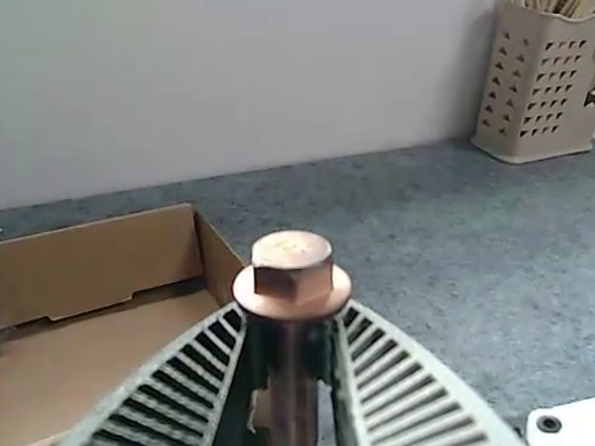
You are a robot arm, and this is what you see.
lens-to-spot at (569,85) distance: 63 cm
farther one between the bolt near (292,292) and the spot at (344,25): the spot at (344,25)
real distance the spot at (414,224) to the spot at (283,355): 42 cm
